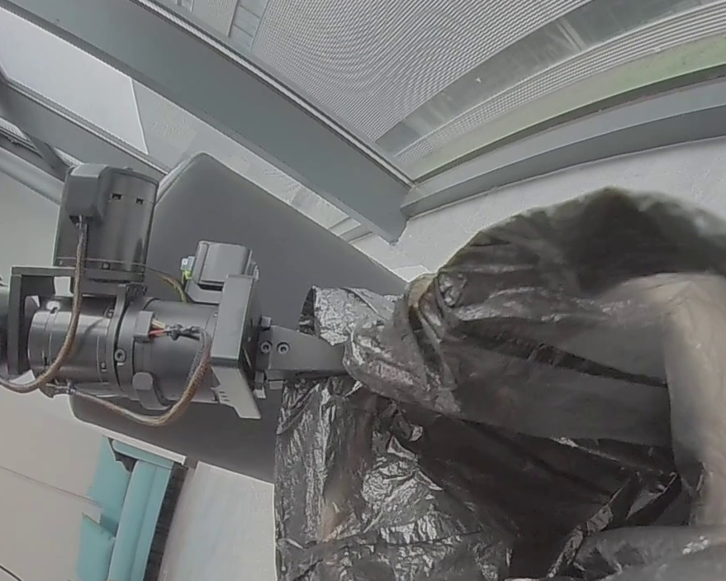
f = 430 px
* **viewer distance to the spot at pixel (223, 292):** 24.0 centimetres
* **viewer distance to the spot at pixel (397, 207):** 120.4 centimetres
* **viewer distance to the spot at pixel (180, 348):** 25.0 centimetres
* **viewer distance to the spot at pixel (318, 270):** 45.4 centimetres
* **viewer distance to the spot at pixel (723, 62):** 40.4 centimetres
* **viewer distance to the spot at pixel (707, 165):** 41.9 centimetres
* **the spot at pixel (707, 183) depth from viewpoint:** 40.6 centimetres
